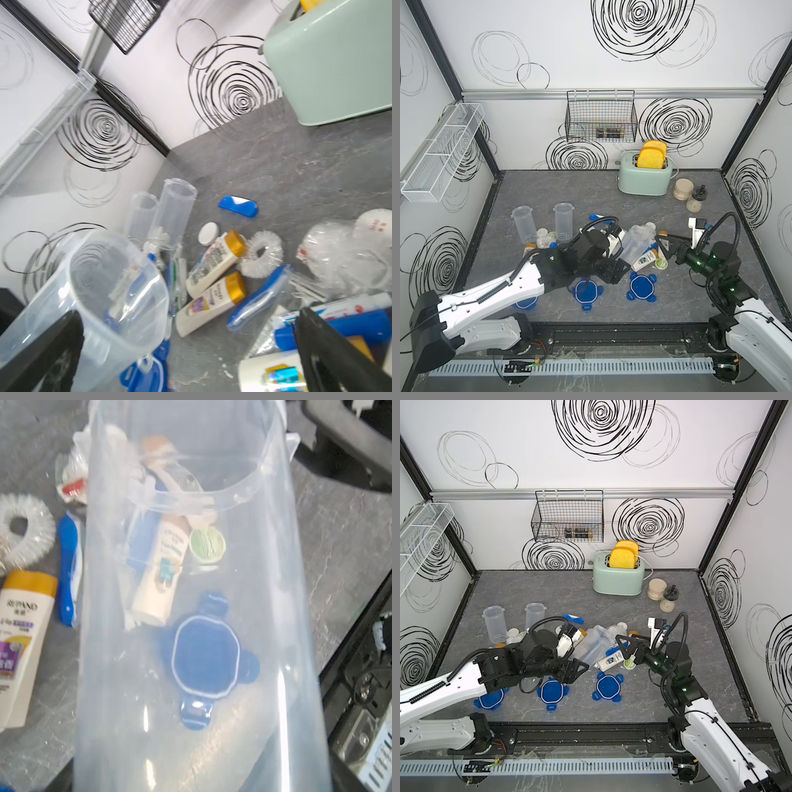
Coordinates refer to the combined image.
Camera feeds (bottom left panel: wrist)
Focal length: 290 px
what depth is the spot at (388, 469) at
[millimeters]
Approximately 116 mm.
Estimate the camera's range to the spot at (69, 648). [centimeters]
It's 27.2 cm away.
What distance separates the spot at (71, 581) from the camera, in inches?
About 10.9 in.
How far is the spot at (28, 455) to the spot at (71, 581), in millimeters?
Straight line: 144 mm.
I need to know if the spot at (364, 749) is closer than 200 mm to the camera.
no
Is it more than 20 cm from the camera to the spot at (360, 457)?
no
